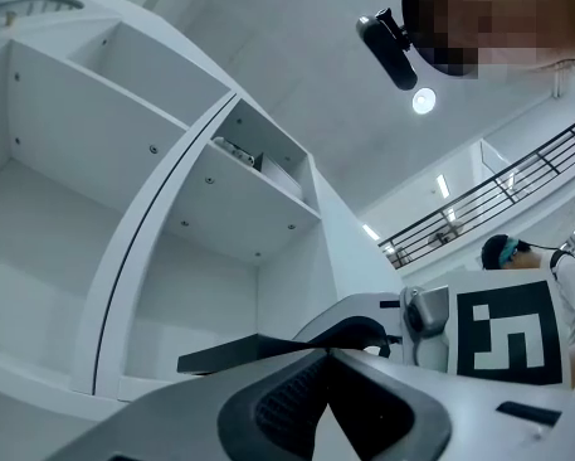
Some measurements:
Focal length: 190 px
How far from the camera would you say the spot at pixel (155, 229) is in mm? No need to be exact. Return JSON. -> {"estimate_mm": 173}
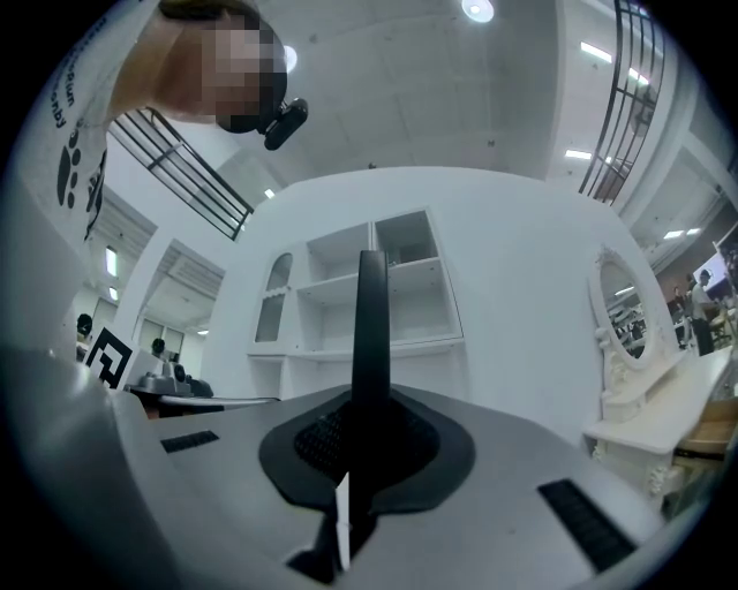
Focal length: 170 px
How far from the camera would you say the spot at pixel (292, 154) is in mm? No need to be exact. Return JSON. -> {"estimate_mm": 2891}
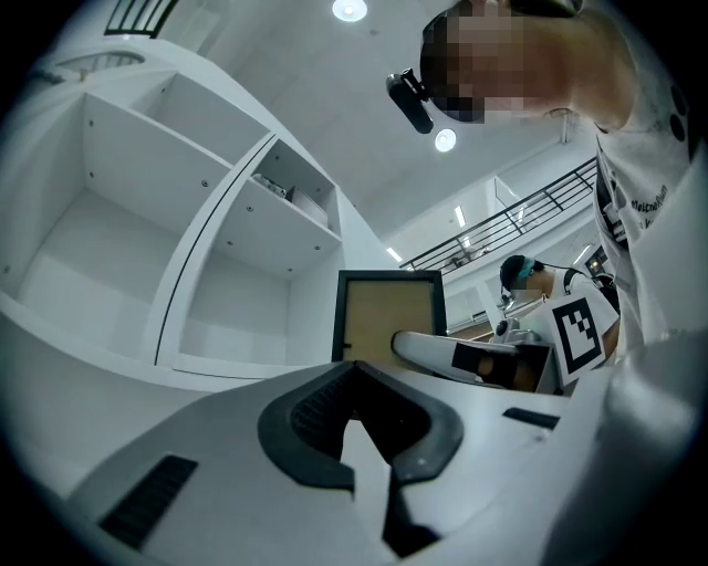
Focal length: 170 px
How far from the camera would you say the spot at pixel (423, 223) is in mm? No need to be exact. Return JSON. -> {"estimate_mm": 3945}
